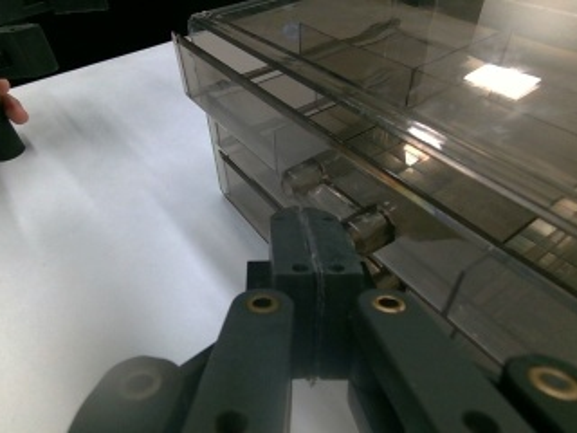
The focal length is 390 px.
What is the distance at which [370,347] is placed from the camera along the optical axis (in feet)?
0.20

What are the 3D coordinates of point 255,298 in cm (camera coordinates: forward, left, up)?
(7.2, 0.6, -1.5)

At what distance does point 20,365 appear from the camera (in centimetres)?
16.7

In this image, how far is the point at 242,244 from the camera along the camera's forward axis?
0.21 m

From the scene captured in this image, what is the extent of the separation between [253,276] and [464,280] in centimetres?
4.3

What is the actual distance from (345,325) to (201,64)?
129 mm

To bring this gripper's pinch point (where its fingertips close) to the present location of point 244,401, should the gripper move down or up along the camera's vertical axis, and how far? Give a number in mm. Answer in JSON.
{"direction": "down", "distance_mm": 17}

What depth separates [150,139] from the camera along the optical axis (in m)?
0.29

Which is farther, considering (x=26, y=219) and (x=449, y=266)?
(x=26, y=219)

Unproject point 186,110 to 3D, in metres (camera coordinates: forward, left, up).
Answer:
(0.318, 0.084, 0.087)

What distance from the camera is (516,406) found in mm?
52

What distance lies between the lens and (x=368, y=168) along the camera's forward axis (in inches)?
3.45

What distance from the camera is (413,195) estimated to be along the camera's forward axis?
0.264 feet

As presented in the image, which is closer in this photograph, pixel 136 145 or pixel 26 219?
pixel 26 219

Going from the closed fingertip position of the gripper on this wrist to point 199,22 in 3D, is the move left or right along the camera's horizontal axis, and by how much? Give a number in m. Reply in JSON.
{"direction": "left", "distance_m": 0.039}

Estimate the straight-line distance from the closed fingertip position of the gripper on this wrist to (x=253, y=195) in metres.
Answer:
0.09

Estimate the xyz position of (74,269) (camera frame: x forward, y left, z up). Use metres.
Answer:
(0.204, 0.115, -0.029)

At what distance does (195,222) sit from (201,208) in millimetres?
12

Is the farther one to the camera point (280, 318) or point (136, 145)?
point (136, 145)

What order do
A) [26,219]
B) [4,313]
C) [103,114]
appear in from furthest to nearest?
[103,114]
[26,219]
[4,313]

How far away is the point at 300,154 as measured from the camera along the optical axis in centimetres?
11.4

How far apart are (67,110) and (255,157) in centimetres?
24.6

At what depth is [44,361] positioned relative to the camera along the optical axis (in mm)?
168

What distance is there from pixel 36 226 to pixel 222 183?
11.8 cm

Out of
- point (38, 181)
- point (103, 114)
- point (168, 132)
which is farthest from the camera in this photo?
point (103, 114)

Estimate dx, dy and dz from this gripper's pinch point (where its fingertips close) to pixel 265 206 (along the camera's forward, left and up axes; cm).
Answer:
(7.8, 1.4, 1.1)

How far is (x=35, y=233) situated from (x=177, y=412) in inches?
8.79
